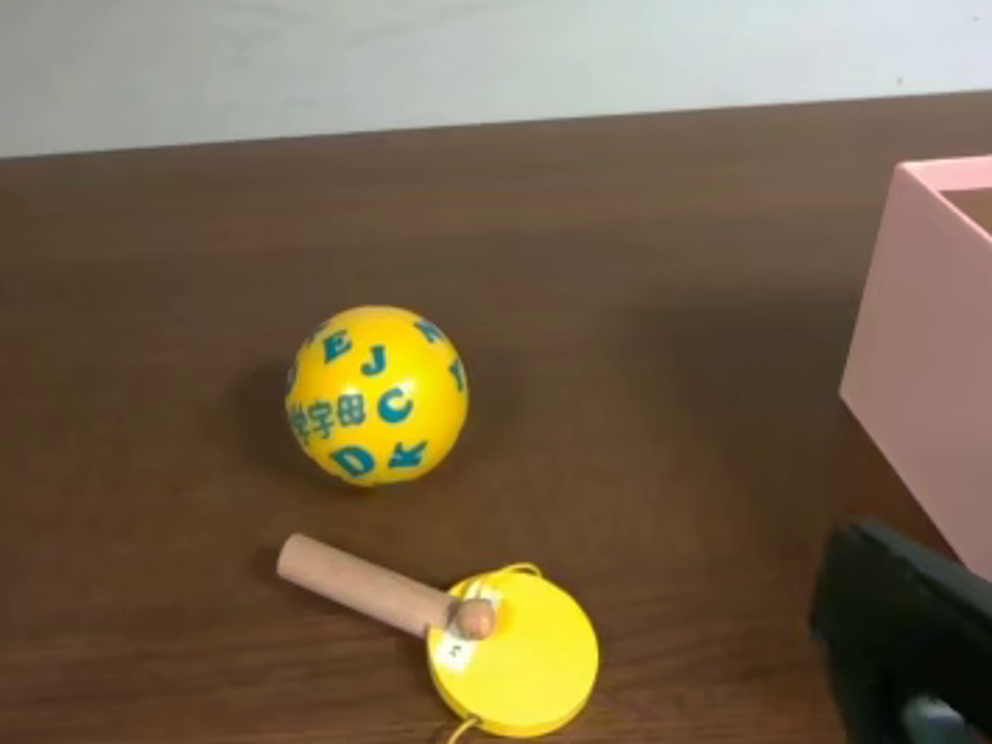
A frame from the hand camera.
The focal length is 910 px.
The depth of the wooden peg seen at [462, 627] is 26.6 cm.
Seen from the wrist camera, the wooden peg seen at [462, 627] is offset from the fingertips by 2.1 cm to the right.
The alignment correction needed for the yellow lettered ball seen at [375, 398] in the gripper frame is 0.5 cm to the left and 10.4 cm down.
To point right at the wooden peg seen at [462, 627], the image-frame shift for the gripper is down.
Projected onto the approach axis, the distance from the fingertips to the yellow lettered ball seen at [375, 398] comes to 17.8 cm.
